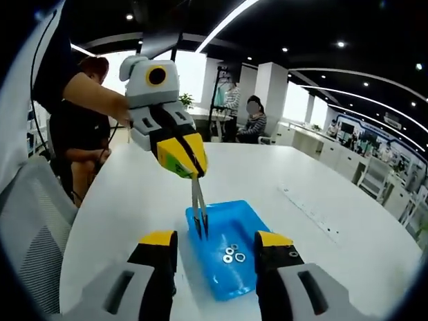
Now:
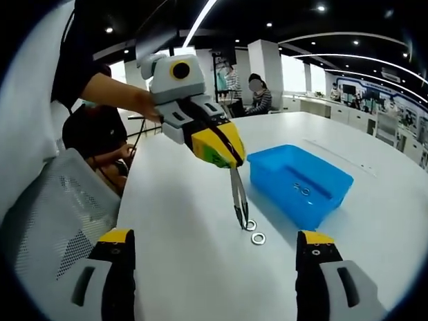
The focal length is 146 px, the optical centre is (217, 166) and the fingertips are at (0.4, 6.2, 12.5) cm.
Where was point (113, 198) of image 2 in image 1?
[71, 206]
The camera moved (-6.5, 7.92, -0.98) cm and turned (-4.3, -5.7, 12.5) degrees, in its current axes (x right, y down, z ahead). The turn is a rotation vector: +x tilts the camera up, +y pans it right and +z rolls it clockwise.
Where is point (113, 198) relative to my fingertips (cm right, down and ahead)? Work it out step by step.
Same point in image 1: (71, 206)
Lens distortion: too large to triangulate
Depth by eye ~ 24.6 cm
Right of the camera ~ -21.8 cm
Down from the camera ~ 6.6 cm
Offset = (right, down, depth) - fingertips = (-21.8, 6.6, 24.6) - (0.4, 6.2, 12.5) = (-22.2, 0.4, 12.1) cm
Between the fingers? no
